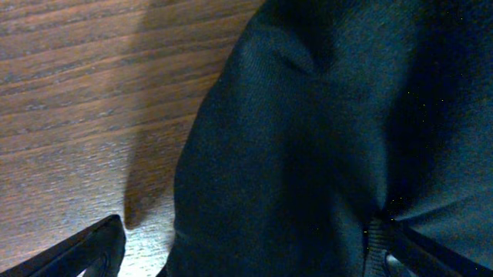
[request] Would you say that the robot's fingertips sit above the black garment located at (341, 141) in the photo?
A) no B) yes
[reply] A) no
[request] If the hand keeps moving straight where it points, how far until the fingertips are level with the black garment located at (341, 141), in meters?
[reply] 0.012 meters
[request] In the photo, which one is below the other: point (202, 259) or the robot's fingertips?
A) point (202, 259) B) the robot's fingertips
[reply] A) point (202, 259)
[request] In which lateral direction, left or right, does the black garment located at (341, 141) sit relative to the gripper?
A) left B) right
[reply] B) right
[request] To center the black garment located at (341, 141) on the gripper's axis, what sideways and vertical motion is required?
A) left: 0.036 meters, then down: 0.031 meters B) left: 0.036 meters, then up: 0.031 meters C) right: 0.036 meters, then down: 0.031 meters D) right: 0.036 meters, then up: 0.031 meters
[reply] D) right: 0.036 meters, then up: 0.031 meters
